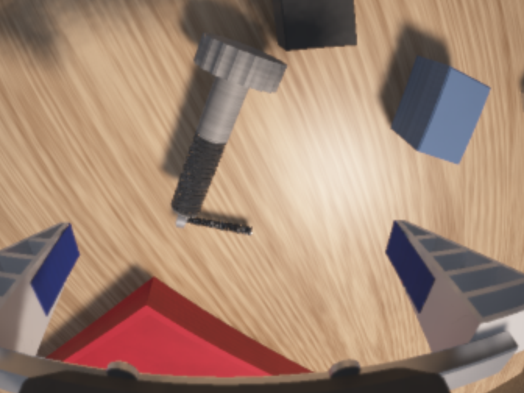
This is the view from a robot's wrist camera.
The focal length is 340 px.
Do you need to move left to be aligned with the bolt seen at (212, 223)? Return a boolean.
true

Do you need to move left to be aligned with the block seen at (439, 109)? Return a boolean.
false

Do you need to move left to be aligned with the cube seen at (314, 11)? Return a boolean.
false

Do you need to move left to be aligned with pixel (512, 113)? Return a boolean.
false

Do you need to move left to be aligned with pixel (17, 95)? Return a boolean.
true

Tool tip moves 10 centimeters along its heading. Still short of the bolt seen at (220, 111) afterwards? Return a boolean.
false

